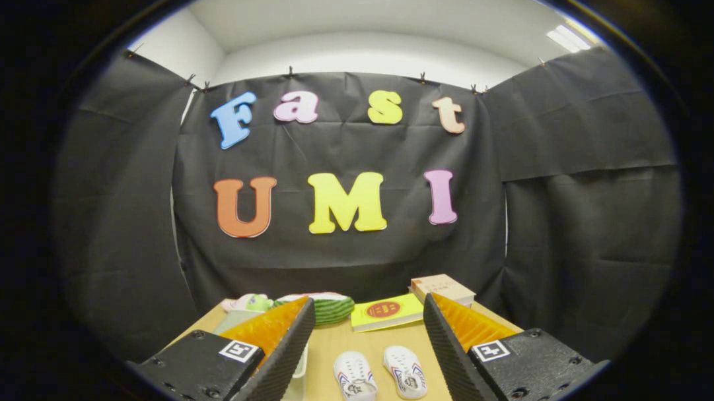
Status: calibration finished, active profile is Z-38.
Input: Tell me how far into the scene the green toy at 257,301 sits, measured from the camera.
Output: 613 mm
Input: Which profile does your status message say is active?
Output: The active profile is Z-38.
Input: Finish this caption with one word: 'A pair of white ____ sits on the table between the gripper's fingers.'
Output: Shoes
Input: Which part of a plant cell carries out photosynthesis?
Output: The chloroplast
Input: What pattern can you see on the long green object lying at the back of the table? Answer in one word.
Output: Stripes
Input: Which sits further from the lens, the surface at 217,133 or the point at 442,287?
Output: the surface at 217,133
Input: Distance of the yellow book at 387,312 from the lens?
Output: 663 mm
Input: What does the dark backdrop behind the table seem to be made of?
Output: Black fabric
Input: What's the distance between the yellow book at 387,312 and the green toy at 257,301?
Output: 475 mm
